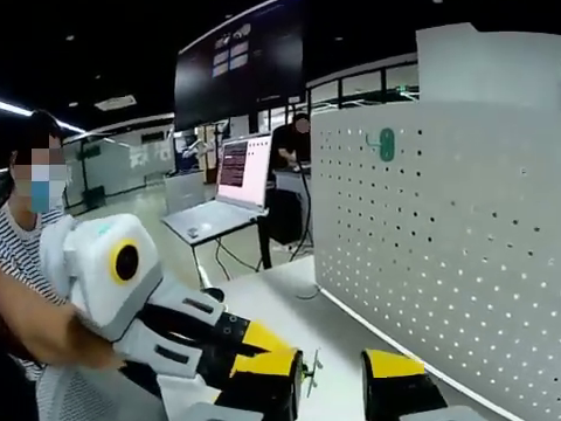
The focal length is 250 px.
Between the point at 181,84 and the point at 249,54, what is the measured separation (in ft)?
1.22

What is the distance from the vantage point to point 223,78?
26.75 inches

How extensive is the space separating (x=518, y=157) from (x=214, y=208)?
0.87 metres

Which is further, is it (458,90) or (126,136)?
(126,136)

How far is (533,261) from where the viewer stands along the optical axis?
13.8 cm

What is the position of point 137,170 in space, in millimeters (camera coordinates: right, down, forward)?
(-3347, -984, 4994)

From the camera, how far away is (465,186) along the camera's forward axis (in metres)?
0.21

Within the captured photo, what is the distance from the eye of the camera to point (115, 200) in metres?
4.94

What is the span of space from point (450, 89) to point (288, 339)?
2.91m

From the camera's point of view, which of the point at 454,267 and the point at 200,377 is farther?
the point at 454,267

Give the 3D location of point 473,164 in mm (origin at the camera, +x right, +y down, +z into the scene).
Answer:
(193, -54, 194)

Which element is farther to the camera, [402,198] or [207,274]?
[207,274]

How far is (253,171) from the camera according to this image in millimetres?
787

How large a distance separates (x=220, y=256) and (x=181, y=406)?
2.44m

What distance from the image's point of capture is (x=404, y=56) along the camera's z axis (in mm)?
3035

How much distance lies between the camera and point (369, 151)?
1.089ft

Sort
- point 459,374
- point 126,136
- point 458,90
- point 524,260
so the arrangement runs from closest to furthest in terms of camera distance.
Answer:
point 524,260, point 459,374, point 458,90, point 126,136

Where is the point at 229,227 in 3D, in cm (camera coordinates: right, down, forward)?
(-14.3, 4.5, 68.4)

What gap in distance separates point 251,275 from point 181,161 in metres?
4.63

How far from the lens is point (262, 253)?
0.94 metres

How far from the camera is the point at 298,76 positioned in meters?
0.53

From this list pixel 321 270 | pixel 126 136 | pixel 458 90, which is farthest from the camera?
pixel 126 136

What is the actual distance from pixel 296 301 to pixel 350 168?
297 millimetres
